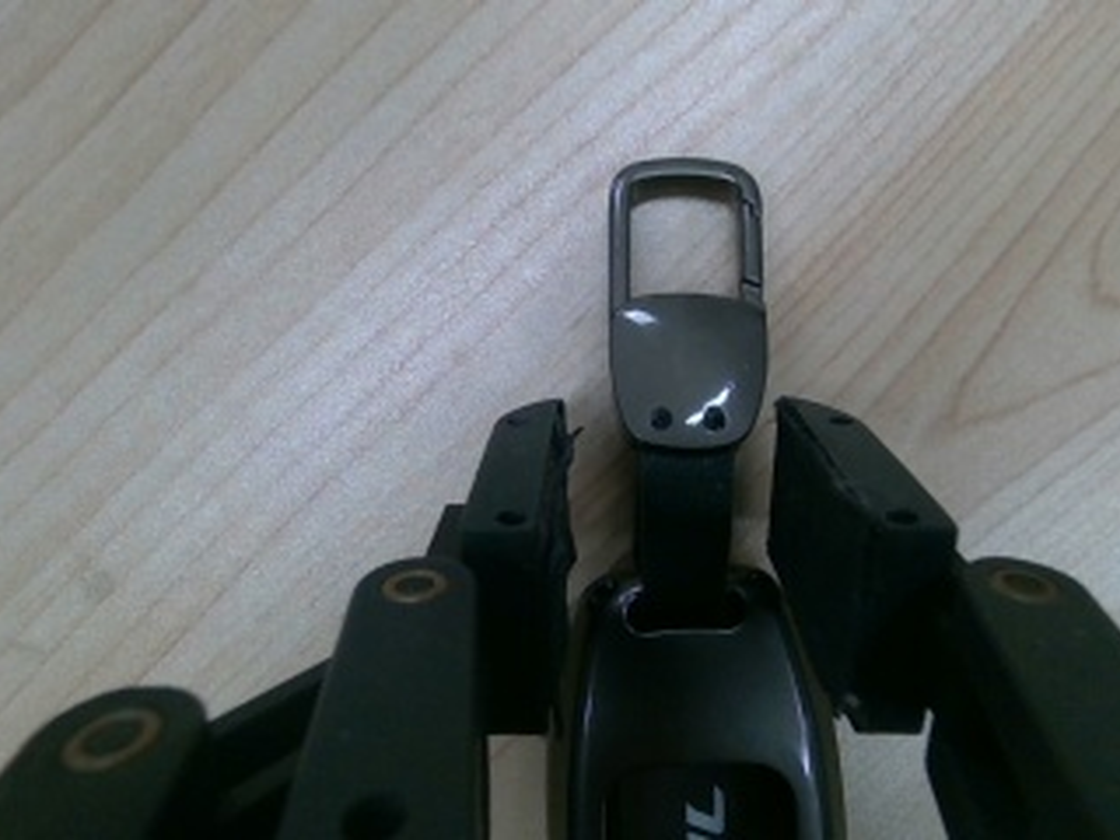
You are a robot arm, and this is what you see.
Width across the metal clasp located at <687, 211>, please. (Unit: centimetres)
1.7 centimetres.

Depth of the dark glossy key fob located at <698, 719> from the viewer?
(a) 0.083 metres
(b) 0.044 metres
a

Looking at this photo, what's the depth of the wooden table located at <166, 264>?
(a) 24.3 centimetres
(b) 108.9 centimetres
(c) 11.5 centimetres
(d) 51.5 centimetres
c

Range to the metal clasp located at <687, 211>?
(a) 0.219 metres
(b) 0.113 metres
b

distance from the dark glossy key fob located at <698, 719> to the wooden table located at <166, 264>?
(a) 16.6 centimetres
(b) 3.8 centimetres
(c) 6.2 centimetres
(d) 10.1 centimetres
d

